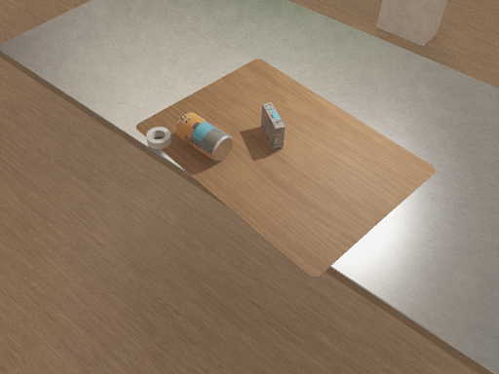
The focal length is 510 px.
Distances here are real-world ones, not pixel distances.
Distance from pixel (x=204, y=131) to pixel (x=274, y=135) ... 15.7 cm
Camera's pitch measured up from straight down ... 41 deg
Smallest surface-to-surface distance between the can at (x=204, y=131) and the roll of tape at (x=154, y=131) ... 1.7 cm
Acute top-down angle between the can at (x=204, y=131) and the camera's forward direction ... 50 deg
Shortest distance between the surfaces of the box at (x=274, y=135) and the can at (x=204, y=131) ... 9.1 cm
